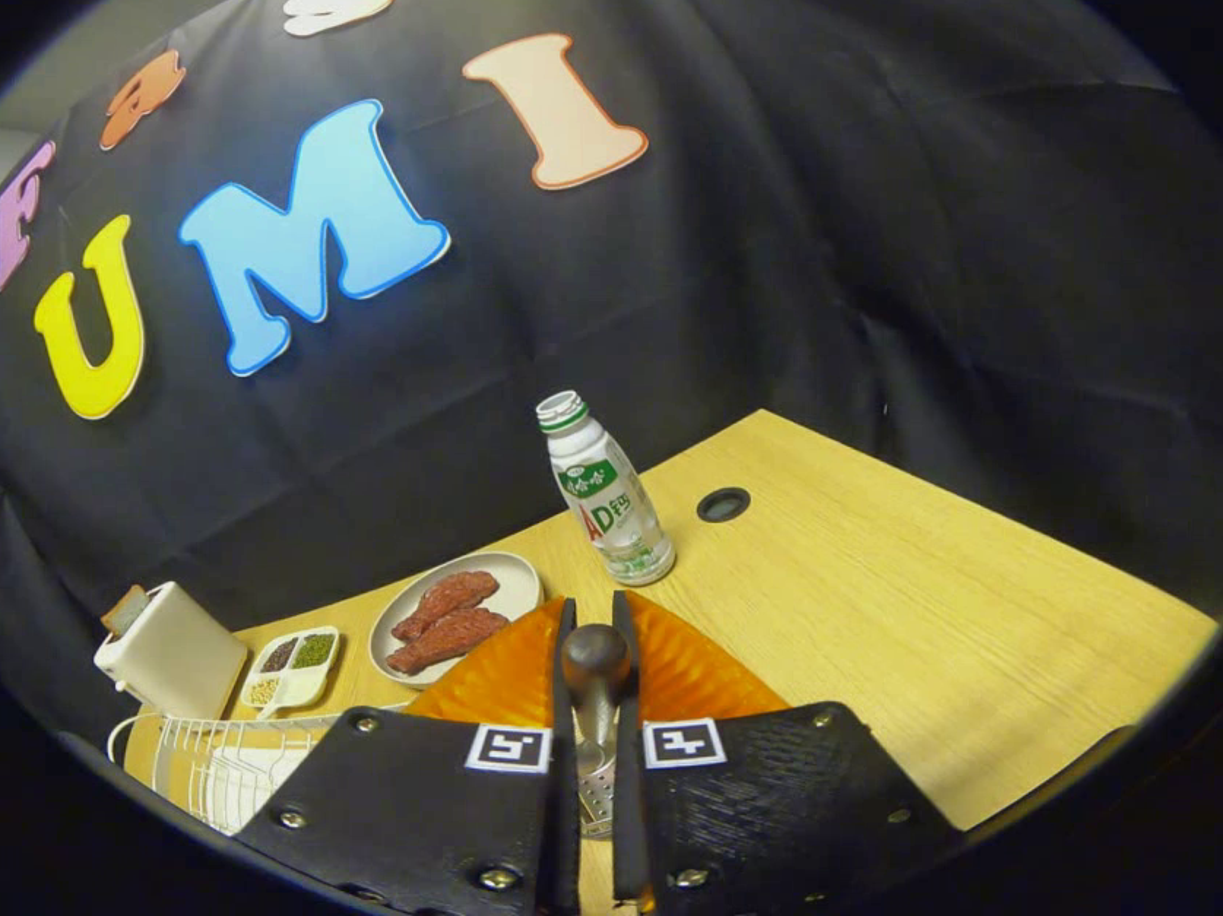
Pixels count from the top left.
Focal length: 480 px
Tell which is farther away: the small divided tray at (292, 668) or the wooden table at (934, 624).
small divided tray
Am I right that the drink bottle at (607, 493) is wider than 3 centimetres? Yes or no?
Yes
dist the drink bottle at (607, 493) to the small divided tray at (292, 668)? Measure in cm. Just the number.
46.4
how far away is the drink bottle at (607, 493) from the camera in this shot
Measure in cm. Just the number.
35.3
